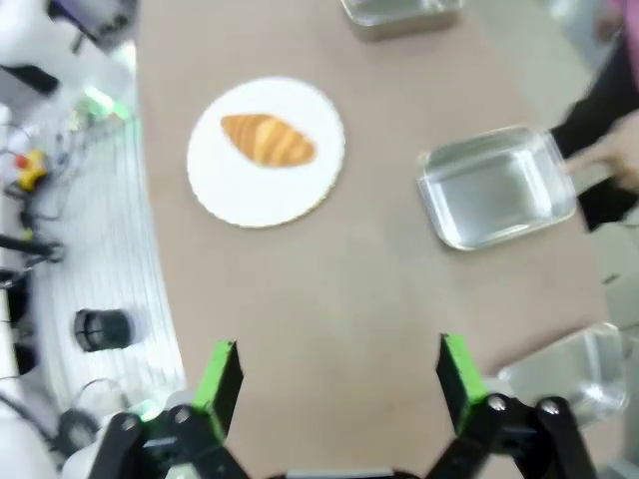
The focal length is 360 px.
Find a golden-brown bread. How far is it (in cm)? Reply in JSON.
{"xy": [267, 140], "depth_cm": 44.1}
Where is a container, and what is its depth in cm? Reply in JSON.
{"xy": [495, 187], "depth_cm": 43.0}
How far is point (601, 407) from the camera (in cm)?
32.6
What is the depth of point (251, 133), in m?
0.447
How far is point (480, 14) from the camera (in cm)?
146.5
